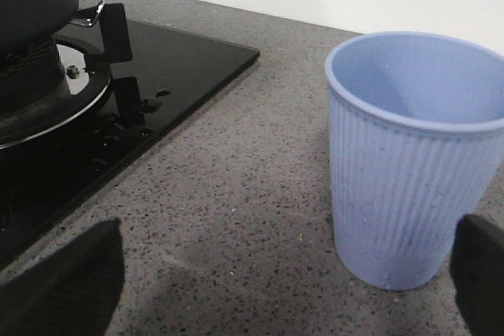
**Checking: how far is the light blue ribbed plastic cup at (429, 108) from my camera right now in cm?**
22.4

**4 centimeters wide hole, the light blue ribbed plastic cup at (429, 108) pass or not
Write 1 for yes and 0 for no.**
0

